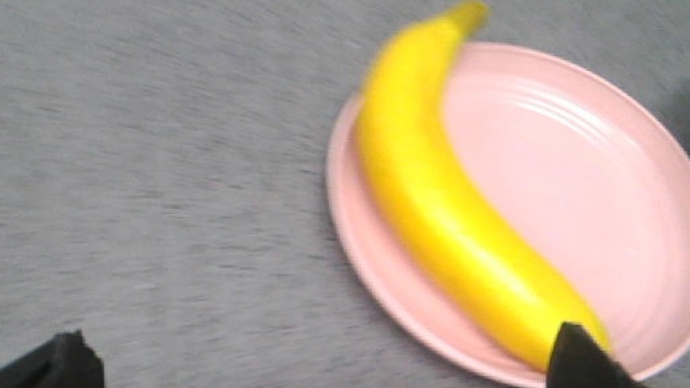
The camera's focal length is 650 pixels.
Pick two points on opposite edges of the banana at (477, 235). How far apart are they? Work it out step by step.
Actual span ~ 16.5 cm
Endpoints: (403, 30), (523, 359)
Span in the image = sqrt((523 - 403)**2 + (359 - 30)**2) = 350 px
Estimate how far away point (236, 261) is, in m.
0.30
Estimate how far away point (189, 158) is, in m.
0.32
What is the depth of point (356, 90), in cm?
36.7
